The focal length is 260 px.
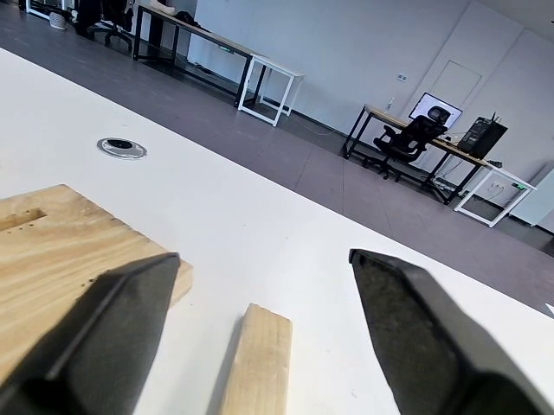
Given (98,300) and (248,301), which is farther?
(248,301)

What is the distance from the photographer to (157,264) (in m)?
0.082

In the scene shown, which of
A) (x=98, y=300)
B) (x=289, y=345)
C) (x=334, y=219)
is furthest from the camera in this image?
(x=334, y=219)

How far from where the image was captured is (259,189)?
37.7 centimetres

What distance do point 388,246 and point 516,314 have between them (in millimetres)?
194

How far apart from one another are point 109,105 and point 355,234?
434mm

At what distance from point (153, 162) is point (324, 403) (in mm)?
317

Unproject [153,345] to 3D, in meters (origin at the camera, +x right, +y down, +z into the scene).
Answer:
(-0.037, 0.037, 0.082)

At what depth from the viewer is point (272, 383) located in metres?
0.148

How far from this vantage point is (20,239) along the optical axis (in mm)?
166

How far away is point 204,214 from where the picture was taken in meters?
0.290

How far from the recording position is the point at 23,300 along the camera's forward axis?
13.9cm

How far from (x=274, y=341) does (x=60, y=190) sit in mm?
207

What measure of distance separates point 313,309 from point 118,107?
17.06 inches

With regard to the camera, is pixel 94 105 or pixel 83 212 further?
pixel 94 105

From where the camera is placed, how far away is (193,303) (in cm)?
19.9

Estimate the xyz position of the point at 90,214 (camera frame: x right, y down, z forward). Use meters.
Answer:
(-0.142, -0.010, 0.203)

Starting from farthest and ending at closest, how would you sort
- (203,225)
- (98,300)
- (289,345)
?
(203,225), (289,345), (98,300)

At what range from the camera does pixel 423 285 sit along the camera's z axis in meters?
0.066

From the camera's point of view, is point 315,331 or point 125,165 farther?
point 125,165

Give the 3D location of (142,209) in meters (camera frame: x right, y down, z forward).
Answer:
(-0.131, -0.018, 0.262)

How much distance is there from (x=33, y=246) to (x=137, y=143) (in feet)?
0.754

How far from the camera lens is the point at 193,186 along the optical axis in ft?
1.069
